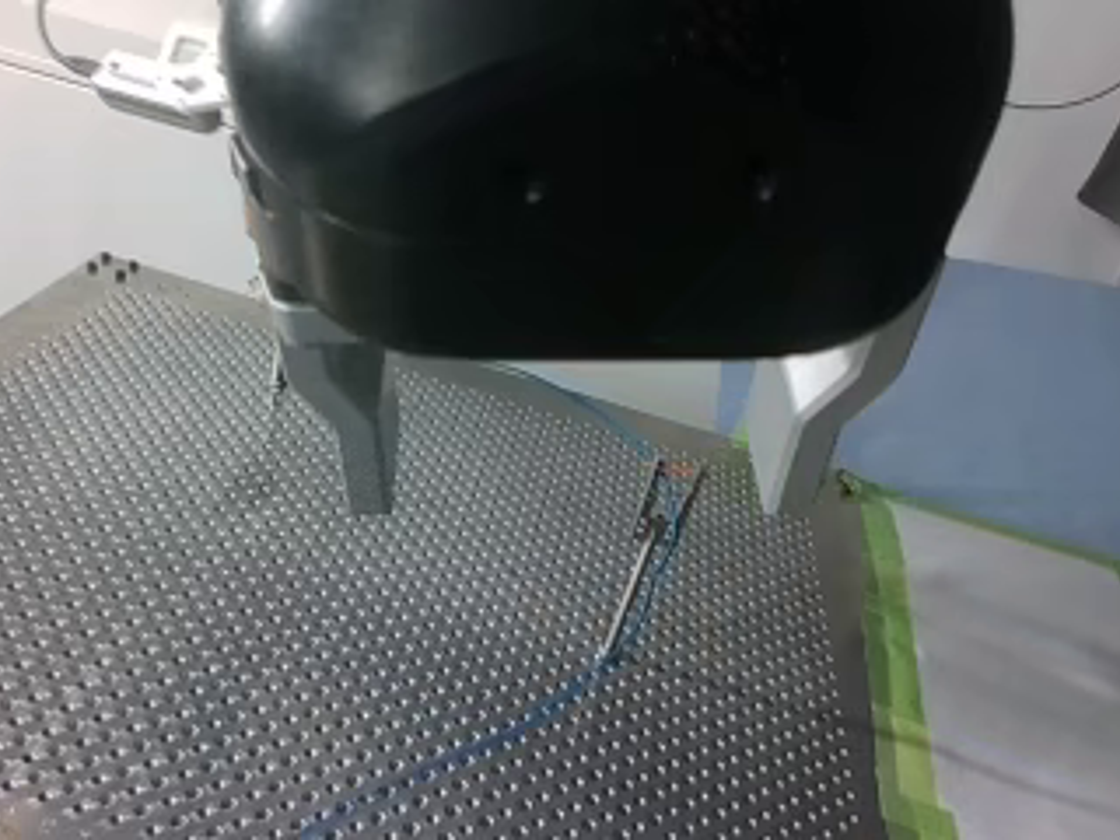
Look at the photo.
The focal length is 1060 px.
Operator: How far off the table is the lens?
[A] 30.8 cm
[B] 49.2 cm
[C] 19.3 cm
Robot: B
